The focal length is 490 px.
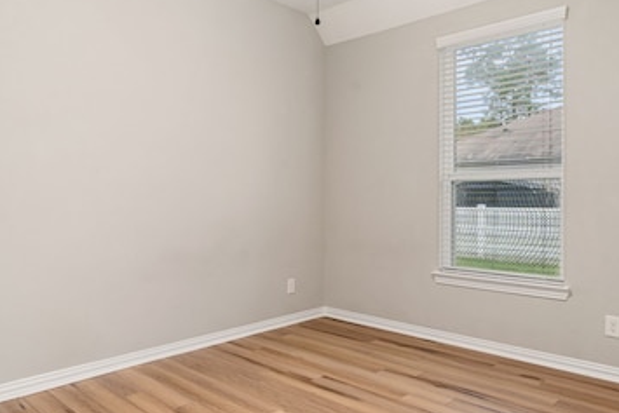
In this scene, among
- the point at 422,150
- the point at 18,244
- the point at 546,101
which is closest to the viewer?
the point at 18,244

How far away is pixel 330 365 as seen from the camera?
3.17 m

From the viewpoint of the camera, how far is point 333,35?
4.38 metres

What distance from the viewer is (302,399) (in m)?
2.63

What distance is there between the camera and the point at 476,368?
3.11 meters

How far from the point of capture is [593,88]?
299 centimetres

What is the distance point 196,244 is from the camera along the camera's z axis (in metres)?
3.52

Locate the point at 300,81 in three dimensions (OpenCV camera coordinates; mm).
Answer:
(-77, -1111, 4296)

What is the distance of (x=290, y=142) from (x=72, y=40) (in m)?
1.87

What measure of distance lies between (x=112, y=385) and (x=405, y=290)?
7.39ft

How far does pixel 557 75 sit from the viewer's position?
3183 millimetres

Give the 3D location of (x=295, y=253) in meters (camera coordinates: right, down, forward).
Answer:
(-0.12, 0.41, 4.26)

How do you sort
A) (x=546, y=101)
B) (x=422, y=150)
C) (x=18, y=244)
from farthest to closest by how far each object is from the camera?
(x=422, y=150) → (x=546, y=101) → (x=18, y=244)

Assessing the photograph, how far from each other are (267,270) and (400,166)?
1388 millimetres

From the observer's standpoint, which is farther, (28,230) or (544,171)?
(544,171)

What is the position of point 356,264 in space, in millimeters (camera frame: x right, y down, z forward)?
(413, 505, 4262)

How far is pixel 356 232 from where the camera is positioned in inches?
168

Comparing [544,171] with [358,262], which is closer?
[544,171]

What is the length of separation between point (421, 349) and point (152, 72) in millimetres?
2696

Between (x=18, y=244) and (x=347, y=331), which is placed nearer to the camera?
(x=18, y=244)

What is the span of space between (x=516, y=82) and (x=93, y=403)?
3.31m

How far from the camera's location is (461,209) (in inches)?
146

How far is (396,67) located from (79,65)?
237cm
